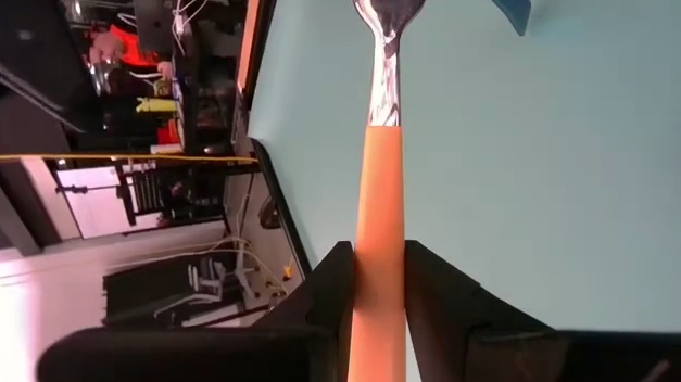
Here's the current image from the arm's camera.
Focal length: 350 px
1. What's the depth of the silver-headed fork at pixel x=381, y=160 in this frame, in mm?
98 mm
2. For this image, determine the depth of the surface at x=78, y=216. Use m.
4.072 m
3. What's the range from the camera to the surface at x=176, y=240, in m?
4.644 m
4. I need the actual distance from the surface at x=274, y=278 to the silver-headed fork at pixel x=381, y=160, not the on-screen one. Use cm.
370.2 cm
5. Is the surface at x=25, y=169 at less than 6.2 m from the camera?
yes
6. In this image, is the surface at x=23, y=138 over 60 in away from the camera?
yes
